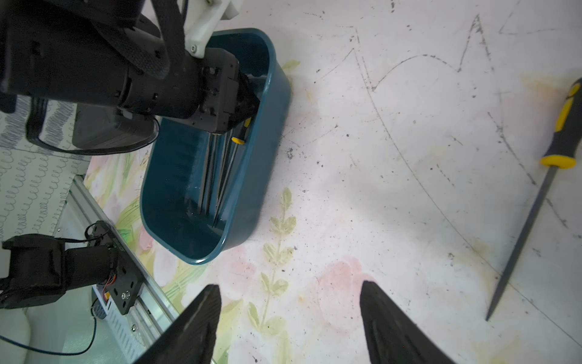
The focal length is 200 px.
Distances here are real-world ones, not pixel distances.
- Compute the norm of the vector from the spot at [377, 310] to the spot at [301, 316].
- 168 millimeters.
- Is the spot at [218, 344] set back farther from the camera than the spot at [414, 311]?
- Yes.
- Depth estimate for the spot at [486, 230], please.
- 162 millimeters.
